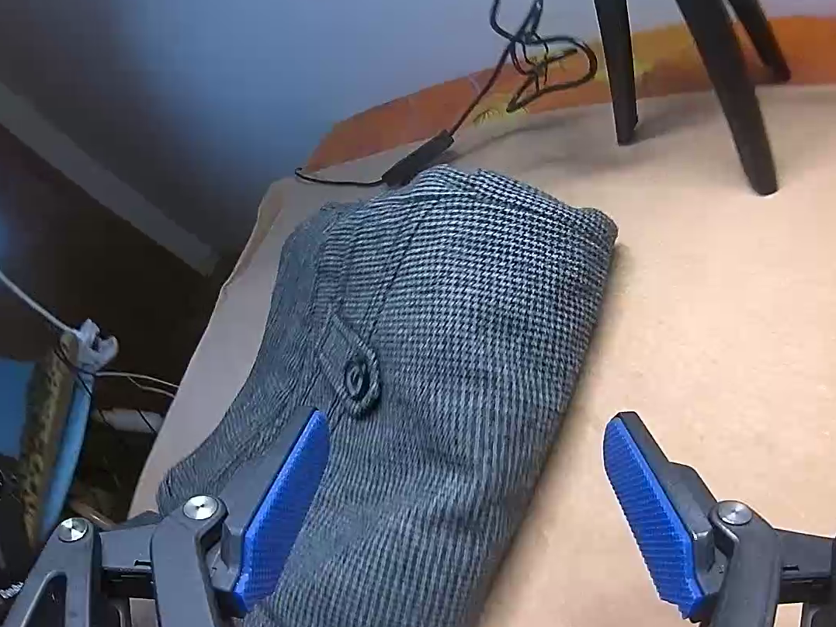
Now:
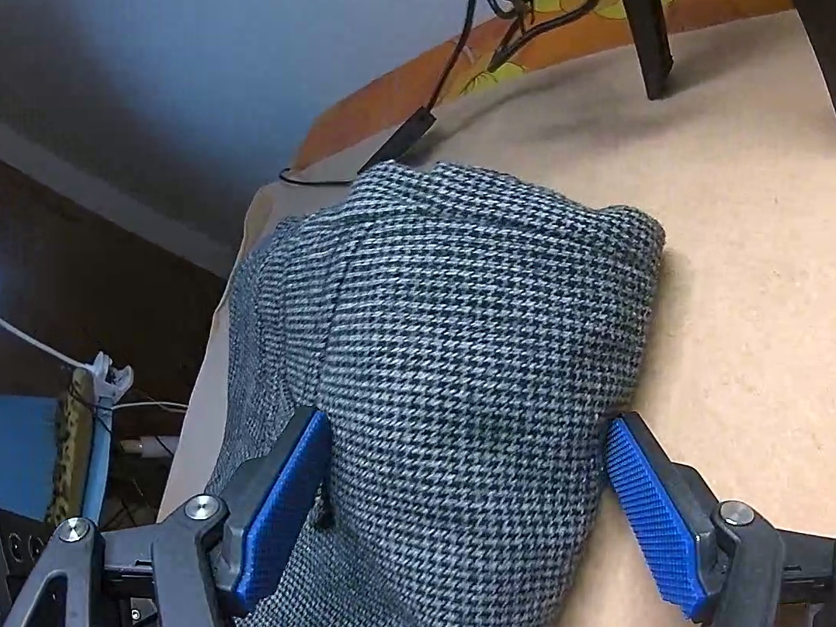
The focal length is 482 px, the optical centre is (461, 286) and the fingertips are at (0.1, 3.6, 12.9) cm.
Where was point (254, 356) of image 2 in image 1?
[303, 301]
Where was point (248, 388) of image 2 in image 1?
[289, 330]
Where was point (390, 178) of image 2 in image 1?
[447, 175]
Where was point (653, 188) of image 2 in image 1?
[614, 205]
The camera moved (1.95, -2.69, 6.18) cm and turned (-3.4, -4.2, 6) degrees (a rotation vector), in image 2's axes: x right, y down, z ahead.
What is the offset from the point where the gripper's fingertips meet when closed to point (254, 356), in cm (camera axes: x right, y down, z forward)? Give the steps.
Same point in image 1: (303, 301)
Lens distortion: too large to triangulate
Depth by eye ~ 18.0 cm
Right of the camera ~ -8.3 cm
Down from the camera ~ 2.8 cm
From the fingertips = (right, down, depth) - fingertips = (-8.3, 2.8, 18.0) - (0.1, 3.6, 12.9) = (-8.4, -0.8, 5.1) cm
If I closed now, would that point be between the fingertips? no
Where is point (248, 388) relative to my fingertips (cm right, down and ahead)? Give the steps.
Same point in image 1: (289, 330)
Lens distortion: too large to triangulate
Depth by eye ~ 18.8 cm
Right of the camera ~ -9.1 cm
Down from the camera ~ 4.4 cm
From the fingertips = (right, down, depth) - fingertips = (-9.1, 4.4, 18.8) - (0.1, 3.6, 12.9) = (-9.2, 0.8, 5.9) cm
If I closed now, would that point be between the fingertips? no
